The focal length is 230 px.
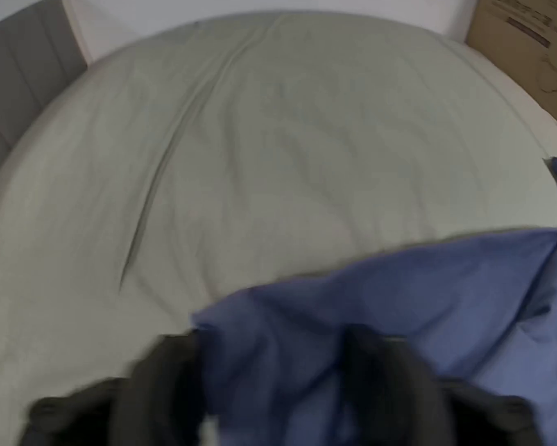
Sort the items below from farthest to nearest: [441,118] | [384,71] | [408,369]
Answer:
[384,71] → [441,118] → [408,369]

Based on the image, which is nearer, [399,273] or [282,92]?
[399,273]

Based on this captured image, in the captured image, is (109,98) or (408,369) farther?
(109,98)

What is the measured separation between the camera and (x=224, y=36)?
0.37 meters

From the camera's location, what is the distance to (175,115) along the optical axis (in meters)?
0.21

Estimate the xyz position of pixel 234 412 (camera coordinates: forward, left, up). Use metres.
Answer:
(0.088, 0.022, -0.093)

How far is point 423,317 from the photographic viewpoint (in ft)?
0.34

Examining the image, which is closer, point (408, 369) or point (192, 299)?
point (408, 369)

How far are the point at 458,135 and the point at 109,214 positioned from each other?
32.5 cm

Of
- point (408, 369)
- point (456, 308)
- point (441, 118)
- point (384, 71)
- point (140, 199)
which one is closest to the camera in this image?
point (408, 369)

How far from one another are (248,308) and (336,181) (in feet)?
0.32

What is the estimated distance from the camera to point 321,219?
13.5 centimetres

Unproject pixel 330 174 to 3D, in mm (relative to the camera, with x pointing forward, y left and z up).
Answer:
(153, -35, 33)

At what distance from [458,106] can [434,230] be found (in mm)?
221

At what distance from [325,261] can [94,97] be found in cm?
45.8

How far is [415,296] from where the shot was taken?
111 millimetres

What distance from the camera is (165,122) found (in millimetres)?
202

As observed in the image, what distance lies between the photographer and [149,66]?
1.058ft

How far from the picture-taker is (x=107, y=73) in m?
0.37

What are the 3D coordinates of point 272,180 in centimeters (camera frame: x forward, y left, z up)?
(15.2, 0.4, 2.8)

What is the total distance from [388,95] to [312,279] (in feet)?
0.72

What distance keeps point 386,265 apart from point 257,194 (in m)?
0.09

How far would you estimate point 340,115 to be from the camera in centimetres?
19.0
